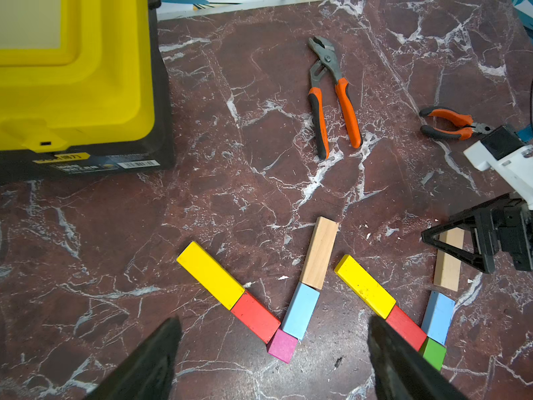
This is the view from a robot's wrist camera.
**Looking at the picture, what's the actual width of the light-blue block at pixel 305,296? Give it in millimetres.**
32

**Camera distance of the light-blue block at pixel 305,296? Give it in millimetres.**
298

